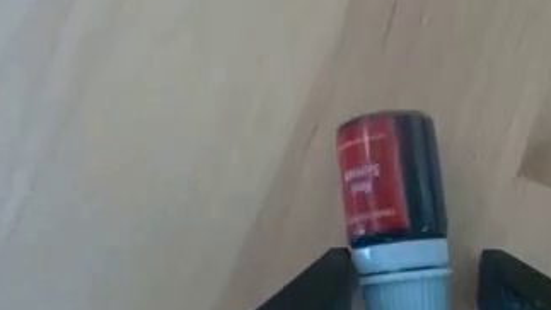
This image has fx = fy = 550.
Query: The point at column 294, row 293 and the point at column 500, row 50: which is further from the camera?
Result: The point at column 500, row 50.
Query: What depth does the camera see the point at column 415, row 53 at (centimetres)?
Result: 11.9 cm.
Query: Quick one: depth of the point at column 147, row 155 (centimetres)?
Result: 12.6 cm.
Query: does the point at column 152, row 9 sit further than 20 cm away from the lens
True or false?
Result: False.
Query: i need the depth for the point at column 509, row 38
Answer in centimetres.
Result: 11.6 cm.
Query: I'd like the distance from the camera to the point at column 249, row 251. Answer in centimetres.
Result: 11.5 cm.
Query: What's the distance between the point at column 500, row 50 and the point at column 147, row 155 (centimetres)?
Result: 7.9 cm.
